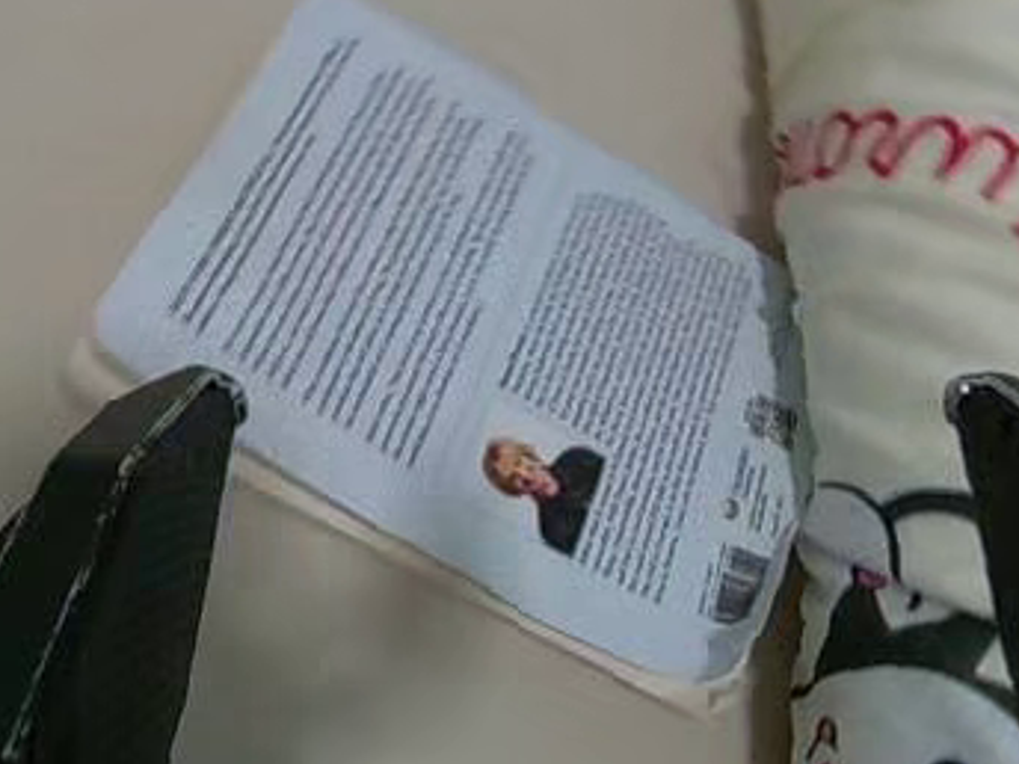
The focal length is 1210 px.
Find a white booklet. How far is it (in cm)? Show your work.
Position in the image: (463, 330)
Opposite edges: (187, 176), (800, 505)
Size in the image = √((800 − 187)² + (505 − 176)²) = 696 px
Actual size ≈ 17.4 cm
Distance = focal length × actual size ÷ size in the image = 1210 × 17.4 ÷ 696 = 30.2 cm
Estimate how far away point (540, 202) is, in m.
0.320
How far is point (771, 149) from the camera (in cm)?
36.2
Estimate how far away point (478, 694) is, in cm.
28.0
